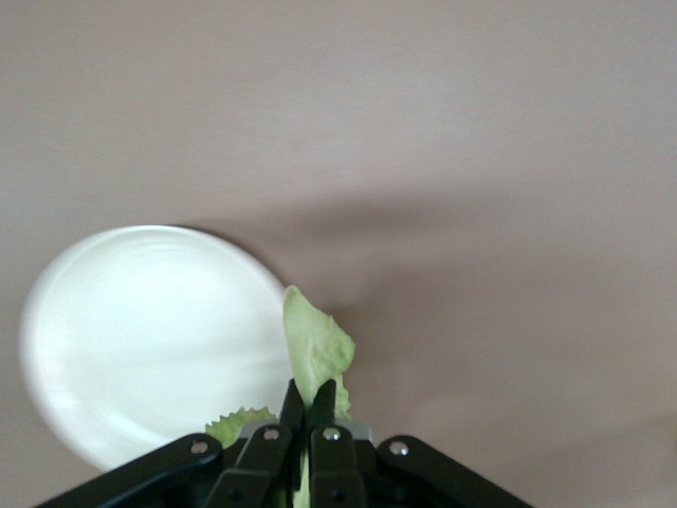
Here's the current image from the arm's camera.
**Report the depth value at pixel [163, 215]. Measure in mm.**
Its depth is about 290 mm.

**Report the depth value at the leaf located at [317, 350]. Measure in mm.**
Its depth is about 155 mm.

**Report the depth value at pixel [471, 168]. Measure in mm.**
Its depth is about 274 mm.

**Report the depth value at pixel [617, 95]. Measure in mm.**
Its depth is about 261 mm.

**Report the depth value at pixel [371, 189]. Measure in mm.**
Its depth is about 280 mm.

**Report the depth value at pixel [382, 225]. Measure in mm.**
Its depth is about 284 mm.

